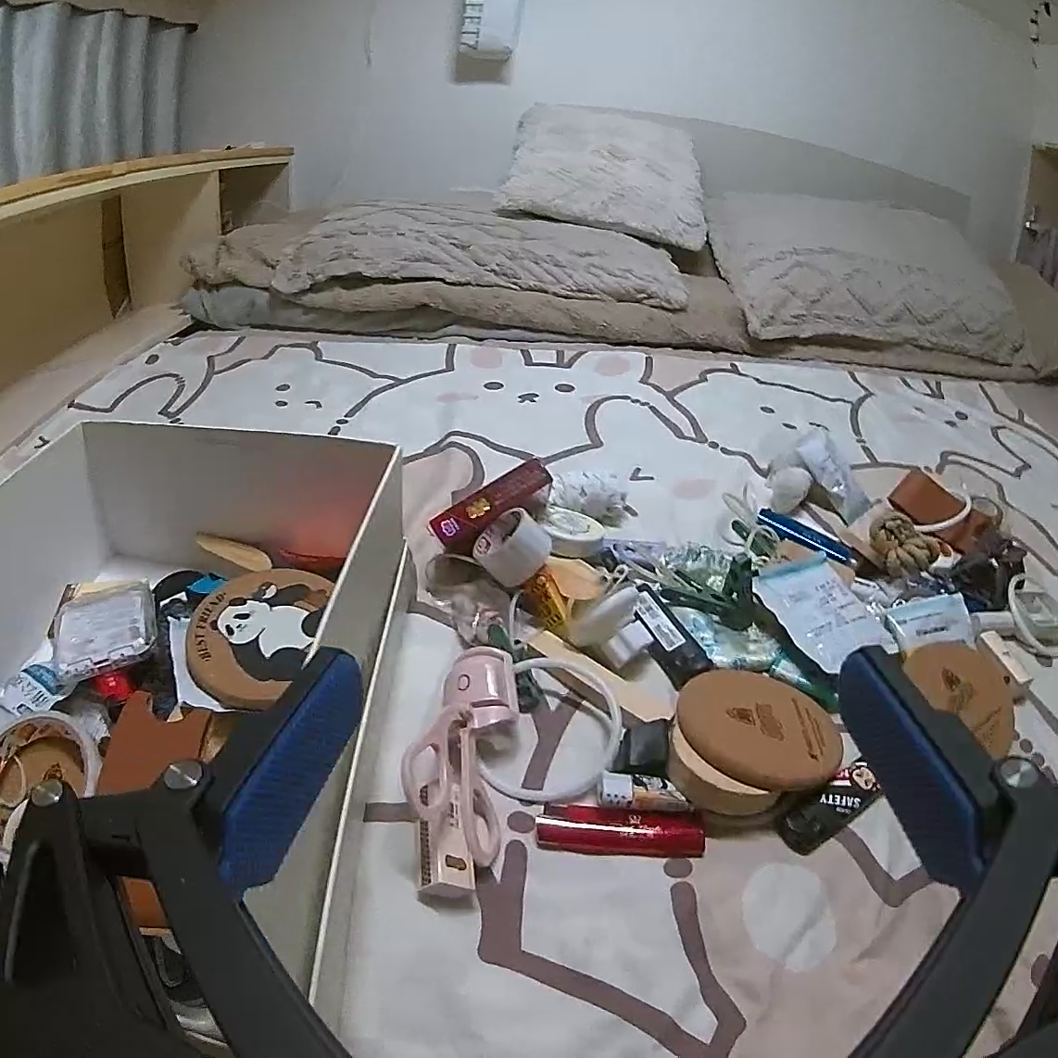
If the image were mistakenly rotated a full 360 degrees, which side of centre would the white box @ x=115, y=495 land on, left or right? left
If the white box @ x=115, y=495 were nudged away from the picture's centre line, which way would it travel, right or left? left
